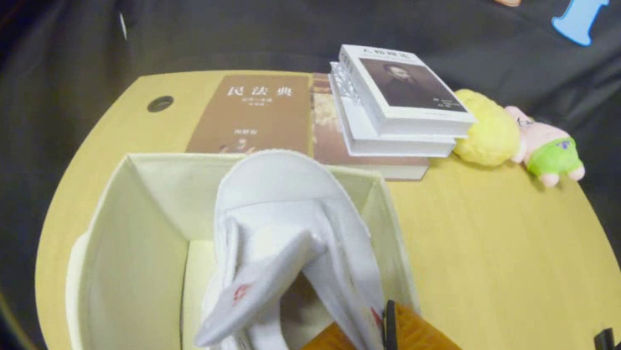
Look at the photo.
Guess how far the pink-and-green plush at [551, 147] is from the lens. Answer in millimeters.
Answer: around 411 mm
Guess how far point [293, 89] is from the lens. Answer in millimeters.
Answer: around 487 mm
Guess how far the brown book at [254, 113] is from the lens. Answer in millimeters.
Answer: around 424 mm
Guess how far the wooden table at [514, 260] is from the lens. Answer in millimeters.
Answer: around 323 mm
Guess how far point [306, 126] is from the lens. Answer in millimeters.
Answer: around 413 mm
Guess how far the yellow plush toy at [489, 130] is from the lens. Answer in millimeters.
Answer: around 399 mm
